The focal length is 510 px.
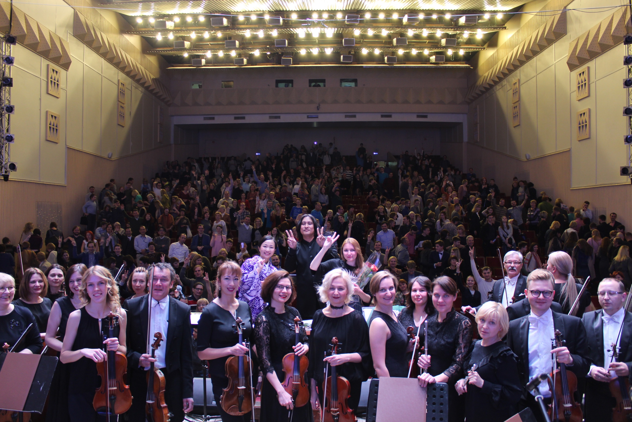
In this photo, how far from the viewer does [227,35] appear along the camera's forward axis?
14.5 meters

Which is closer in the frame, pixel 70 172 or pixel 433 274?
pixel 433 274

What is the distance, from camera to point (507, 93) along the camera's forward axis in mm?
14734

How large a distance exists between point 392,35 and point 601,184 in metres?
7.77

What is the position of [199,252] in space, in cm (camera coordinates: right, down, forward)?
(-218, 78, 943)

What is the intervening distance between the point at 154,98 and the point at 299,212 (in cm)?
888

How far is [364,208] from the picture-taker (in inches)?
519

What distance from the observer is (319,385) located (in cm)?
310

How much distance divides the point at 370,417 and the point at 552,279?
149cm

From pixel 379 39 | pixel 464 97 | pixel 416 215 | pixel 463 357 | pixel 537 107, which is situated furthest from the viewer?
pixel 464 97

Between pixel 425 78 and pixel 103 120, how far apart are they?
36.7 ft

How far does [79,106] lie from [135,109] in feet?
11.6

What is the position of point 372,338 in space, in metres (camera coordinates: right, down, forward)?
(0.34, 0.77, 3.05)

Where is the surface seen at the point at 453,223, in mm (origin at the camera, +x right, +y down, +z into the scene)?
(2643, 238, 9734)

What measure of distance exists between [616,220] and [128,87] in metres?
13.0

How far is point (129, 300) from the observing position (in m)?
3.39

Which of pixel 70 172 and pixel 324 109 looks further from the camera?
pixel 324 109

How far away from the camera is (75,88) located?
1187cm

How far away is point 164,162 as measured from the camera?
711 inches

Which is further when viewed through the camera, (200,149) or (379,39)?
(200,149)

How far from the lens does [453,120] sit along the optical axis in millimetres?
18438

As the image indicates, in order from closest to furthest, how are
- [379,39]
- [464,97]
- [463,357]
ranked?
[463,357], [379,39], [464,97]

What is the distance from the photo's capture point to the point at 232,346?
316 centimetres
